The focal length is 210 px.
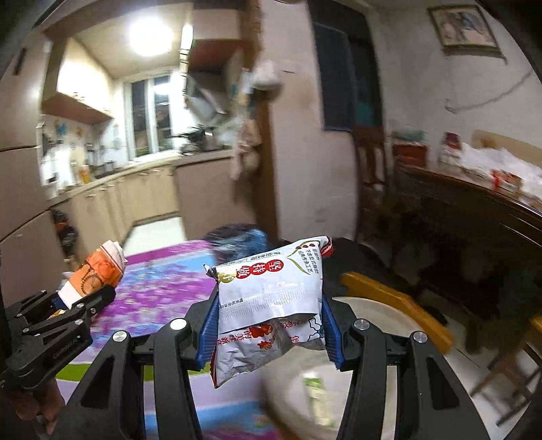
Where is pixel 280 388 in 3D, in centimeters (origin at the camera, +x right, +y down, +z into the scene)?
(1.4, 21.7, 22.6)

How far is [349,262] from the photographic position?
1.126m

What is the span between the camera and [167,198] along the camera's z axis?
259.4cm

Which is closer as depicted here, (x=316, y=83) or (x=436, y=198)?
(x=436, y=198)

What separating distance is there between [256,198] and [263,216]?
0.431 feet

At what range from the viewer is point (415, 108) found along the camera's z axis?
1257 mm

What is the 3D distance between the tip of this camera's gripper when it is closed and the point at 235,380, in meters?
0.224

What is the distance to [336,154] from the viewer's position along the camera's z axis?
4.236 feet

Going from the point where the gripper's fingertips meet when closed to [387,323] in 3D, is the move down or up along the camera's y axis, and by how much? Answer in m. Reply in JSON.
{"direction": "down", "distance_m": 0.129}

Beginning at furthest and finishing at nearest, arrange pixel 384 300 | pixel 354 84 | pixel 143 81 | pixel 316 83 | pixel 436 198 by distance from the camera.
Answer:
pixel 143 81, pixel 354 84, pixel 316 83, pixel 436 198, pixel 384 300

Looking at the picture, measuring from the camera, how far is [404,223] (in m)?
1.128

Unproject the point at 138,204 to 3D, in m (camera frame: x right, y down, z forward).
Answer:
(-1.815, -0.360, 2.449)

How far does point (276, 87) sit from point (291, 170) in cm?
50.3

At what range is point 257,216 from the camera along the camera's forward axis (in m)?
1.482

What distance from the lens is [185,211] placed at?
130.6cm

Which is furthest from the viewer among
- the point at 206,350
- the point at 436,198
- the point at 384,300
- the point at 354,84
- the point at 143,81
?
the point at 143,81

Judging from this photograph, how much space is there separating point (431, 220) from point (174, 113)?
11.072 feet

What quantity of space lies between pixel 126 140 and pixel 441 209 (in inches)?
140.83

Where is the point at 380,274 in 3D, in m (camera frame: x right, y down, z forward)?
(0.594, 0.236, 0.996)

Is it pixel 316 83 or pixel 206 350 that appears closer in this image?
pixel 206 350

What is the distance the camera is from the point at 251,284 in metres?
0.099

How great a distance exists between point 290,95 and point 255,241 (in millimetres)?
869

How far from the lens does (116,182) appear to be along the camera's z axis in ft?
6.313

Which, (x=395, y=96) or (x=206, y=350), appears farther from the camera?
(x=395, y=96)

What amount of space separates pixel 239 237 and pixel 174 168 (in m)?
0.625

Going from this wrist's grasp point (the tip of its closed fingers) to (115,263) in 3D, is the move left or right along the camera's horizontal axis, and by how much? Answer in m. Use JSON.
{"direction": "left", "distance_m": 0.155}

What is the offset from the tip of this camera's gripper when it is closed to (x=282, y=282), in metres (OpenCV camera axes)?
(0.005, -0.012, -0.031)
